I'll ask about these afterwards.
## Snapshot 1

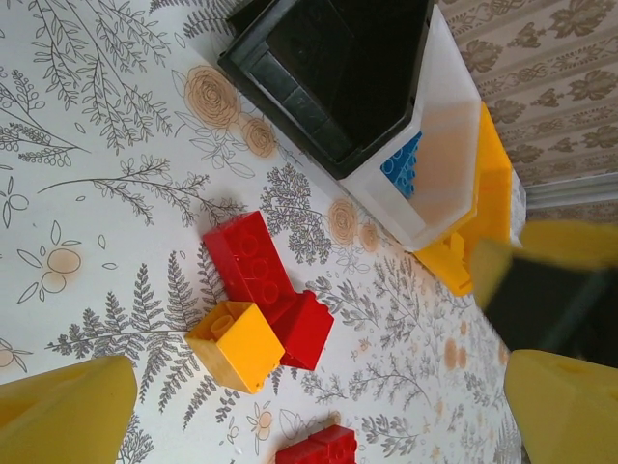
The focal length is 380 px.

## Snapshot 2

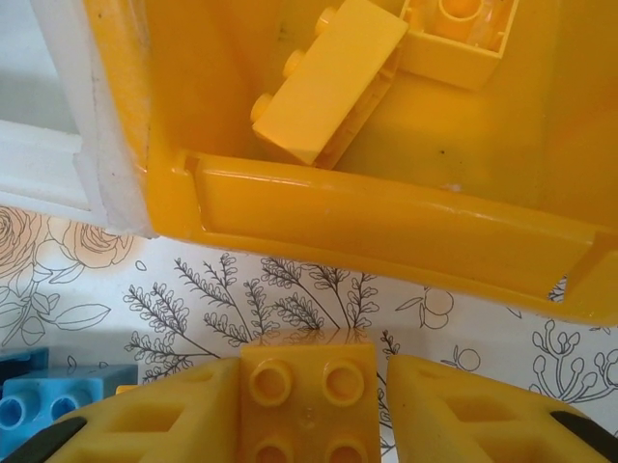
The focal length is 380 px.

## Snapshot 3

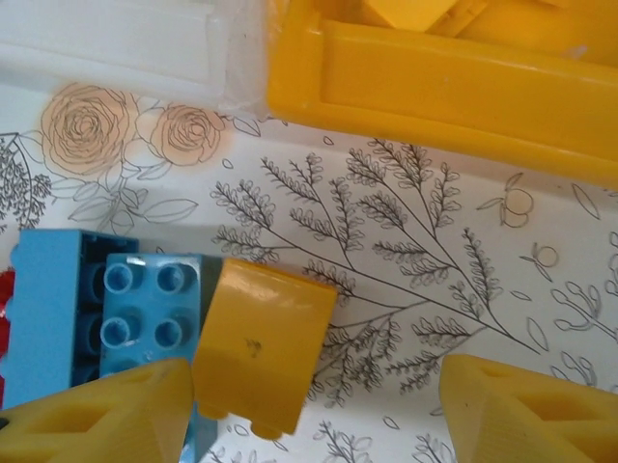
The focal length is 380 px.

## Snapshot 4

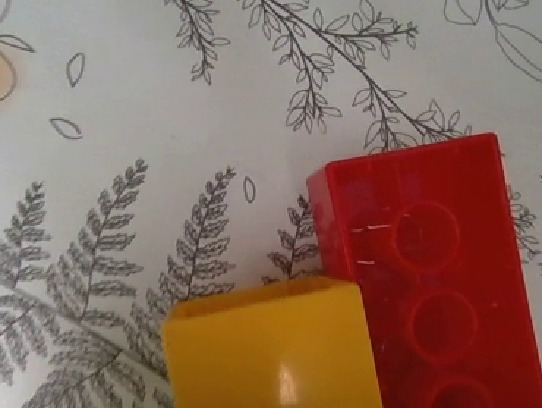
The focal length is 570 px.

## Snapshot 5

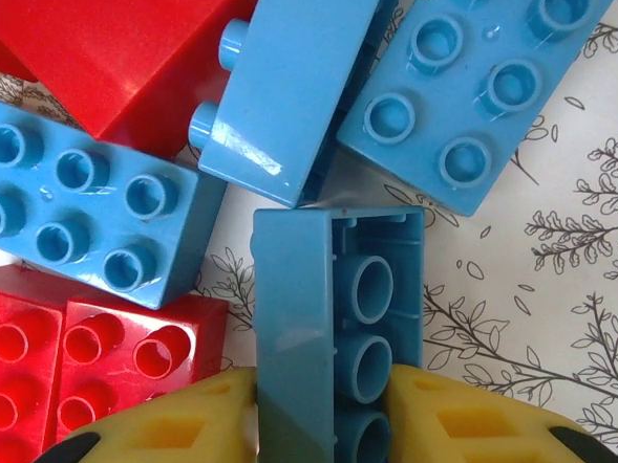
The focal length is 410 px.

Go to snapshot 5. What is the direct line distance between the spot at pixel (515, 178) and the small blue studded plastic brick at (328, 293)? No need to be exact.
58 mm
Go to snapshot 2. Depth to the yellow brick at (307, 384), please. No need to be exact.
85 mm
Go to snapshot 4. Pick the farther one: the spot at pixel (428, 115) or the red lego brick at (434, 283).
the spot at pixel (428, 115)
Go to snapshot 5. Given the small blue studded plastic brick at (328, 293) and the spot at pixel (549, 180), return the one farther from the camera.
the spot at pixel (549, 180)
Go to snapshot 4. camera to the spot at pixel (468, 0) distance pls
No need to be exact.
129 mm
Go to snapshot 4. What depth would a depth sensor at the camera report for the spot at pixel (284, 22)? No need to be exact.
123 mm
